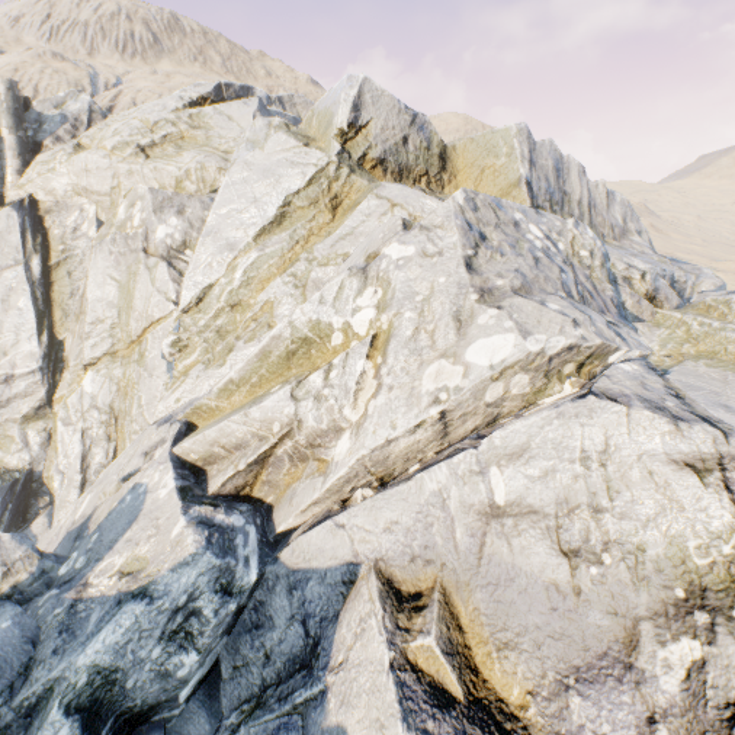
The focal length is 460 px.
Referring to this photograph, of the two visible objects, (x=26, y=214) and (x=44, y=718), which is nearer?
(x=44, y=718)

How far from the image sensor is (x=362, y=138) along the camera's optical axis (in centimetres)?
1654

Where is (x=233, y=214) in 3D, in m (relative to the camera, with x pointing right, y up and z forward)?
(-4.83, 5.53, 16.17)

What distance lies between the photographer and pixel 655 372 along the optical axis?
6441 mm

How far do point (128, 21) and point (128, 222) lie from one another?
3250 inches

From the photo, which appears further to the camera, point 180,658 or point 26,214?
point 26,214

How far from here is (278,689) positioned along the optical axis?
6.40m

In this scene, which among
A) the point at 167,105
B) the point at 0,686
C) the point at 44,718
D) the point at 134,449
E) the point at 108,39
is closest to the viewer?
the point at 44,718

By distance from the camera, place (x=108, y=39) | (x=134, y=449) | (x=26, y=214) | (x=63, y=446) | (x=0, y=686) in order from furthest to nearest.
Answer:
(x=108, y=39) → (x=26, y=214) → (x=63, y=446) → (x=134, y=449) → (x=0, y=686)

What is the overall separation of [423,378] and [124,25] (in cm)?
9775

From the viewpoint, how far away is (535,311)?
750cm

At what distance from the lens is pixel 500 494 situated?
19.5ft

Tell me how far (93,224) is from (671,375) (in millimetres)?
24412

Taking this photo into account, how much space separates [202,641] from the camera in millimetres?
6320

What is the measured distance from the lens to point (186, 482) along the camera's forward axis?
8841 mm

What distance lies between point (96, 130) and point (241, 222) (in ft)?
45.7

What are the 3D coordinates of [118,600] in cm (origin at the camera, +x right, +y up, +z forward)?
(-351, -325, 658)

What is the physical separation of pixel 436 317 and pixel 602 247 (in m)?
8.48

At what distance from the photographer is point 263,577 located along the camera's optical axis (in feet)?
23.4

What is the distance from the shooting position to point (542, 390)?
7.97 meters

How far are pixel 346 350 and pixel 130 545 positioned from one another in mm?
4910

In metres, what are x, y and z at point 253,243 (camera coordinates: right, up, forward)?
(-3.95, 4.33, 15.67)

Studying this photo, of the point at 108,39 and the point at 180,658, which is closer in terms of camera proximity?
the point at 180,658
